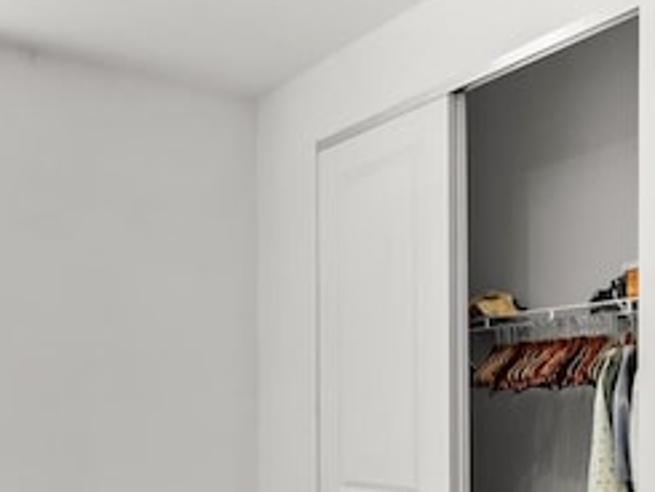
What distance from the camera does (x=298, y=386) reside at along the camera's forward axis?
12.3ft

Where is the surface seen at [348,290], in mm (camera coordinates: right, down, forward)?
(76, 176, 3524)

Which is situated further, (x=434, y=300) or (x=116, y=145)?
(x=116, y=145)

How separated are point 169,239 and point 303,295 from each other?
61 cm

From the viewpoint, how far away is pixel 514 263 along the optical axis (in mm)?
3806

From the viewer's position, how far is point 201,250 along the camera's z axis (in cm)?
392

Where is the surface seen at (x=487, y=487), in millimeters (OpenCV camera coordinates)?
(659, 1005, 3762)

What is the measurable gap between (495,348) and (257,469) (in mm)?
1200

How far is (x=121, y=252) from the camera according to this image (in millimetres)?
3681

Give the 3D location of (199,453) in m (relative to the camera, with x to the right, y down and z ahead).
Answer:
(-0.55, 0.88, 3.77)

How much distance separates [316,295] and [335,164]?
0.52m

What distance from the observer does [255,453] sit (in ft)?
12.9

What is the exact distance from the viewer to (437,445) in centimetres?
307

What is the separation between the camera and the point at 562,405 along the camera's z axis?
349 centimetres

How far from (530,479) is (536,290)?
747 mm

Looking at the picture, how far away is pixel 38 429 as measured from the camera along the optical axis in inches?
133

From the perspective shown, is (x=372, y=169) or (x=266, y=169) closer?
(x=372, y=169)

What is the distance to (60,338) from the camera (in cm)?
348

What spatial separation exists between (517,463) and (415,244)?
3.53ft

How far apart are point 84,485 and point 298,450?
881 mm

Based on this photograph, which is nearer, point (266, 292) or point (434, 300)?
point (434, 300)
